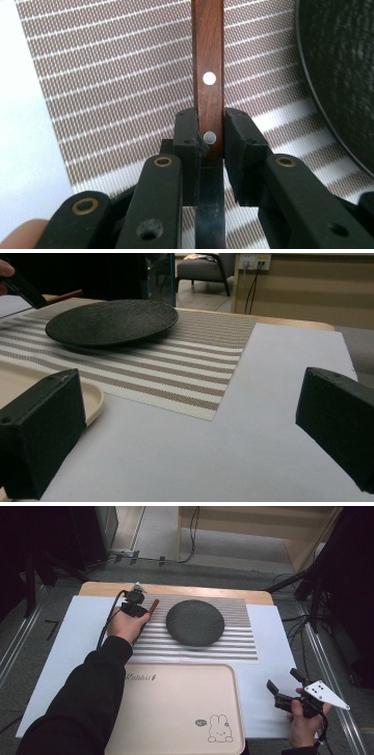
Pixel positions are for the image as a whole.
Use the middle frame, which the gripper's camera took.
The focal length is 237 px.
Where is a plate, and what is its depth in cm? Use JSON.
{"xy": [111, 320], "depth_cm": 41.0}
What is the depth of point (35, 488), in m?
0.067
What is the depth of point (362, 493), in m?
0.150
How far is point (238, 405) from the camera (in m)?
0.228
